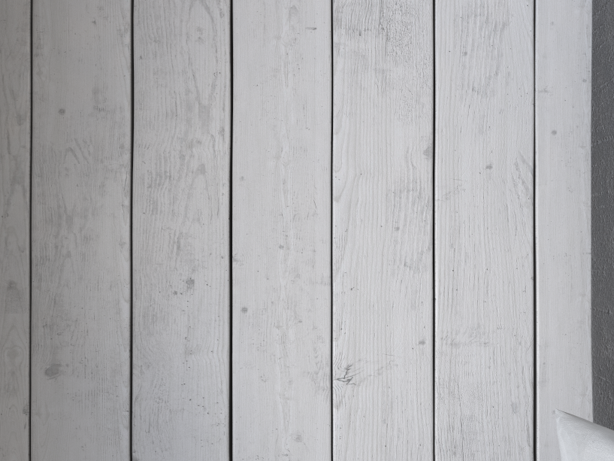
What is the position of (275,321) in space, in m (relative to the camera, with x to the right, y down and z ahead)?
(-0.05, 0.16, 1.15)

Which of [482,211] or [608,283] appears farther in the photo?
[482,211]

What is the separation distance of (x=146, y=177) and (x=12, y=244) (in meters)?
0.26

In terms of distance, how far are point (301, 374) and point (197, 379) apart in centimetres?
18

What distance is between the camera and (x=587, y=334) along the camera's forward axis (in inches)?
44.3

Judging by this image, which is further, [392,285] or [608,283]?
[392,285]

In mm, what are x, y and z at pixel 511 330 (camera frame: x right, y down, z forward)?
(351, 171, 1131)

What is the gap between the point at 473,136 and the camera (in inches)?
44.7

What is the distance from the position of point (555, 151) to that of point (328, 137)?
0.39m

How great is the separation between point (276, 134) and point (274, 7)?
0.22 metres

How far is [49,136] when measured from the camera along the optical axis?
1.16 metres

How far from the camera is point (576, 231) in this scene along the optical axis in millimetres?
1128

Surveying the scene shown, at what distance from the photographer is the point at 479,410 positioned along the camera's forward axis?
1.13m

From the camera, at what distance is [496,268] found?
1.13 meters

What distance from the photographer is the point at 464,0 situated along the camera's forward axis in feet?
3.73

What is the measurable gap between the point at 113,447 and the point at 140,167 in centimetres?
48

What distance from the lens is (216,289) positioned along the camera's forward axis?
1.15 metres

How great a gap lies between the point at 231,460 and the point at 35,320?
1.36 ft

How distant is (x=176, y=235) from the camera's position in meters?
1.15

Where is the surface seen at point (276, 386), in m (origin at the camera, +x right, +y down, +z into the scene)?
(-0.05, 0.27, 1.14)

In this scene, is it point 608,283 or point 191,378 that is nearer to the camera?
point 608,283
